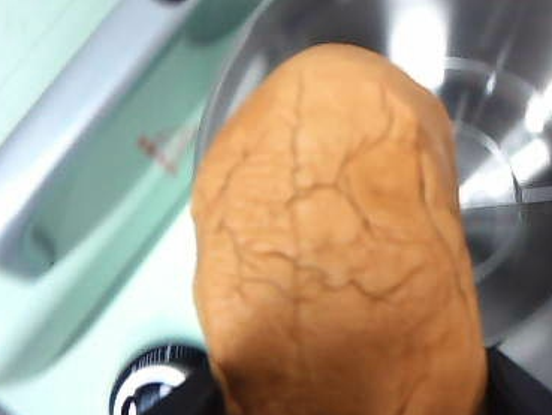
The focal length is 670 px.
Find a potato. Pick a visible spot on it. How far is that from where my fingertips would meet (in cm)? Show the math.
Where the fingertips would meet: at (358, 374), depth ≈ 12.3 cm
Potato: at (338, 313), depth ≈ 10.1 cm
Ahead = object depth - fingertip depth = 10.1 - 12.3 = -2.2 cm
Right of the fingertips ≈ -0.3 cm
Down from the fingertips ≈ -1.4 cm
Straight-line distance = √(ahead² + right² + down²) = √((-2.2)² + (-0.3)² + (-1.4)²) = 2.6 cm
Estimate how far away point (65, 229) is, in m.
0.250
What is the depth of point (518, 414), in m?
0.095
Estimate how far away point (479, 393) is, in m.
0.106
